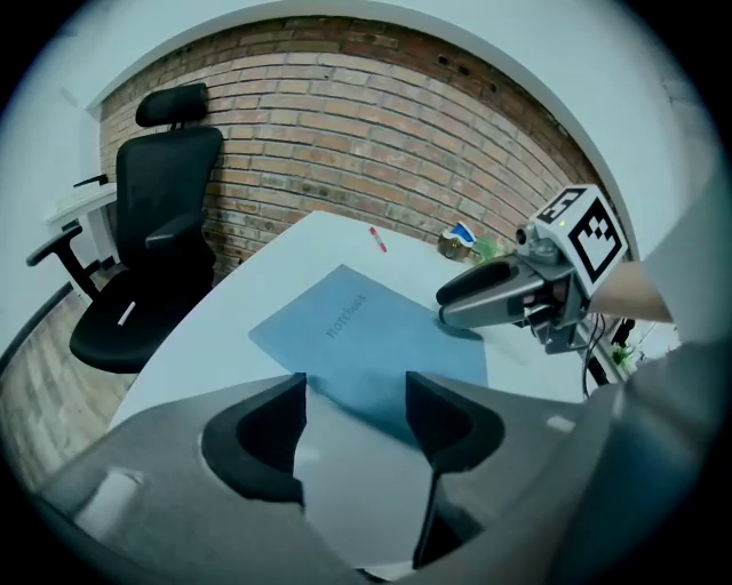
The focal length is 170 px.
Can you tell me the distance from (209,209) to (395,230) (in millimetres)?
833

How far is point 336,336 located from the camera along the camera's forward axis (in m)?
0.151

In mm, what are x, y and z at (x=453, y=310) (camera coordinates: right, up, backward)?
(92, -21, -159)

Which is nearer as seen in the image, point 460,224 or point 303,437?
point 303,437

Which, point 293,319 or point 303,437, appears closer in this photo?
point 303,437

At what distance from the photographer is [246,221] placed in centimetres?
63.4

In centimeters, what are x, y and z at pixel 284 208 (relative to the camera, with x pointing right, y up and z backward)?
(-29.8, 31.5, -60.4)

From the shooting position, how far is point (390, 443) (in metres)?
0.092

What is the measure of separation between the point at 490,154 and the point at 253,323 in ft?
2.654

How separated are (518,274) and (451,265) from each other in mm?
309

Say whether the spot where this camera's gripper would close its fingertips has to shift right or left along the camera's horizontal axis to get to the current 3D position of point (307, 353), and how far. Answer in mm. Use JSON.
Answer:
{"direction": "left", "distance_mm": 51}

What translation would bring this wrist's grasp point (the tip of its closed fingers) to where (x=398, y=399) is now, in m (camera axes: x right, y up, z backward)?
(0.021, -0.031, -0.008)

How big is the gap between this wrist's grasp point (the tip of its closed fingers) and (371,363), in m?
0.029

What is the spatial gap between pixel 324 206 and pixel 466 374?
0.643 meters

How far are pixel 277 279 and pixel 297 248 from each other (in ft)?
0.301

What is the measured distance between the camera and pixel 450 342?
0.597 ft

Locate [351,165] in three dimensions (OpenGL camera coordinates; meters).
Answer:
(-0.032, 0.422, -0.510)

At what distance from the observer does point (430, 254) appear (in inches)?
17.43

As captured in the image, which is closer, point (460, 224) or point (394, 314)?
point (394, 314)

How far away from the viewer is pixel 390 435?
3.78 inches

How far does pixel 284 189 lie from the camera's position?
561mm

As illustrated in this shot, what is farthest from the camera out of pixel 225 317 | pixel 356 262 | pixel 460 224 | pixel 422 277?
pixel 460 224

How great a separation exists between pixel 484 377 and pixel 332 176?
663 mm

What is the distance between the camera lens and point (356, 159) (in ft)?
1.638

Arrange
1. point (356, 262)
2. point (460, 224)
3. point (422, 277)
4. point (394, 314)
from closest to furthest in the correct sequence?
point (394, 314), point (356, 262), point (422, 277), point (460, 224)

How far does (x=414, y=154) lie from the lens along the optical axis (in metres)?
0.476

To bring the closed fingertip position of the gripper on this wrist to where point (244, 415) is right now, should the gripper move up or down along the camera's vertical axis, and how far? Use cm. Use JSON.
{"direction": "up", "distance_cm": 1.7}
